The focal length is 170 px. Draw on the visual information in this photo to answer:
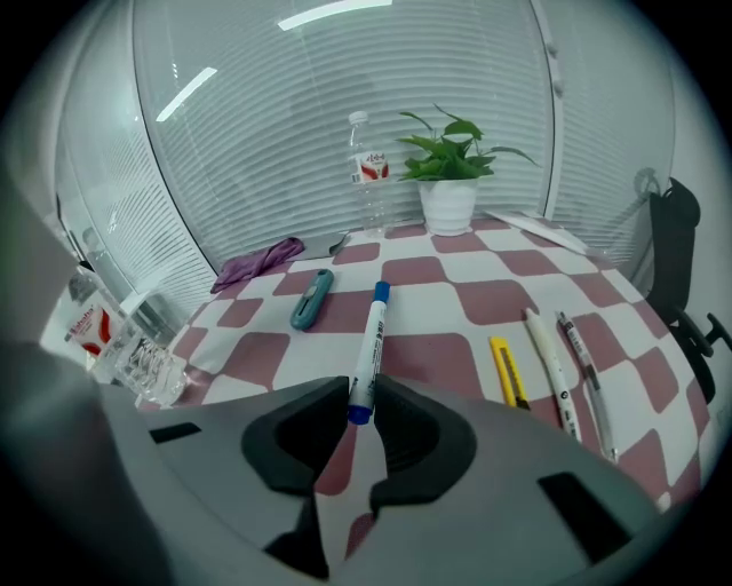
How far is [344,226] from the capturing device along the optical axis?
436 mm

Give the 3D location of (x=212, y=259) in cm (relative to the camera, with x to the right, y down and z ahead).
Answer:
(-56.4, -11.5, 50.9)

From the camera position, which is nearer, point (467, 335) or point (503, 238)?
point (467, 335)

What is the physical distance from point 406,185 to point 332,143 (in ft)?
0.635

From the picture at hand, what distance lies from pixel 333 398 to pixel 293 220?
46.4 cm

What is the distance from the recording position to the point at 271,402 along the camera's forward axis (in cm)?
6.4

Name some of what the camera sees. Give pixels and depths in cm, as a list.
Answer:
- marker (370, 342): 12.6 cm
- teal cutter (311, 299): 20.6 cm

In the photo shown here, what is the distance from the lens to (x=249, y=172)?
345mm

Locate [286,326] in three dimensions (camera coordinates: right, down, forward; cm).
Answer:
(-9.6, 4.4, 19.9)

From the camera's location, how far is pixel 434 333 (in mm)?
150

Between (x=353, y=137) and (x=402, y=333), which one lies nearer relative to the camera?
(x=402, y=333)

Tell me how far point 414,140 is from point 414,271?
0.714ft

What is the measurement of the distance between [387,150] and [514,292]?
363mm

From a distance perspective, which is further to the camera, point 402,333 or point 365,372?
point 402,333

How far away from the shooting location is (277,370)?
0.152 metres

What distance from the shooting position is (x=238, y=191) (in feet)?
1.233

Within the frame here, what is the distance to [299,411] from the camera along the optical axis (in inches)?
2.37

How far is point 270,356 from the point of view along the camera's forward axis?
6.59 inches
